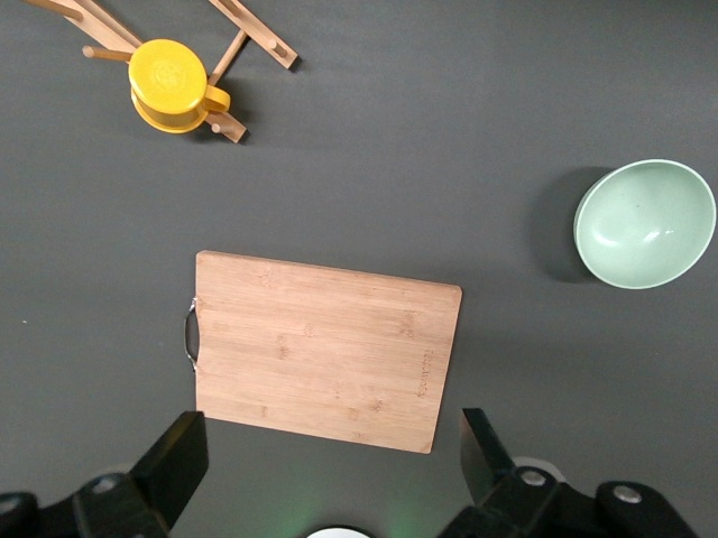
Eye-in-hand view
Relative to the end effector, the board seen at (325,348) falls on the left.
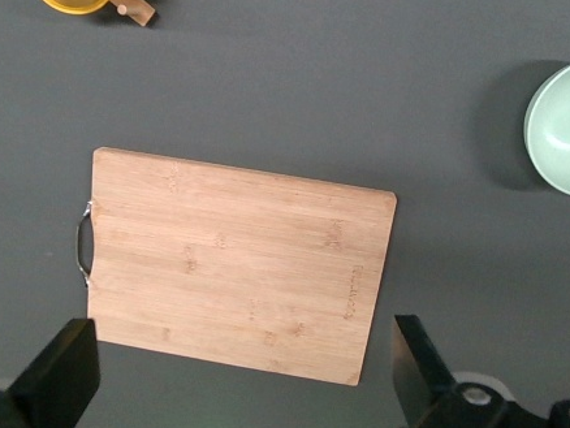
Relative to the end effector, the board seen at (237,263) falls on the left.
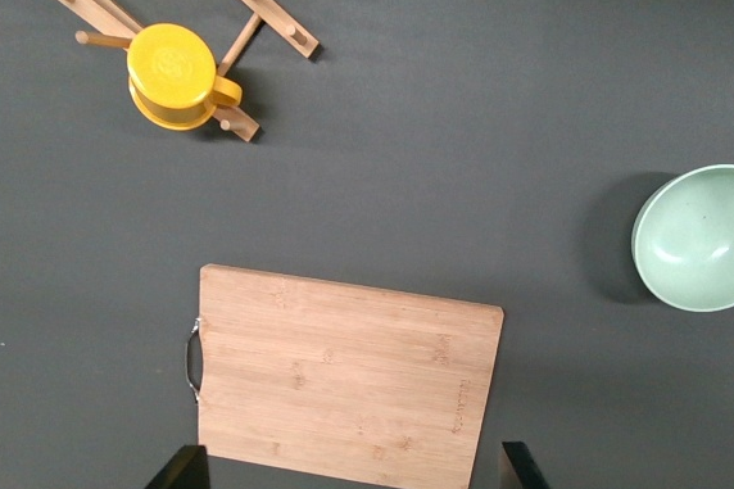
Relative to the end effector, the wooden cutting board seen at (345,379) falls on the left.
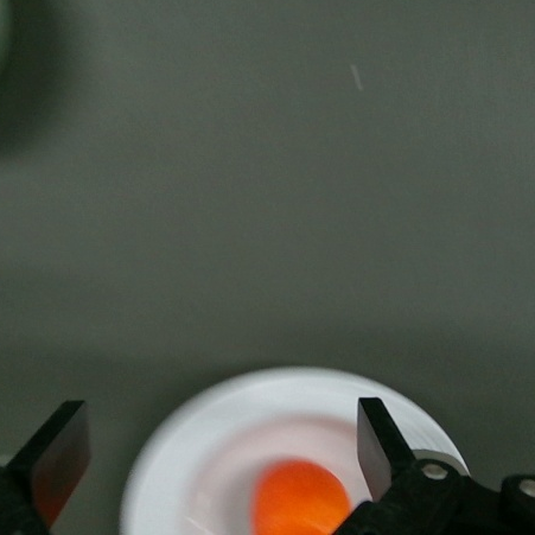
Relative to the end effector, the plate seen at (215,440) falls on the left.
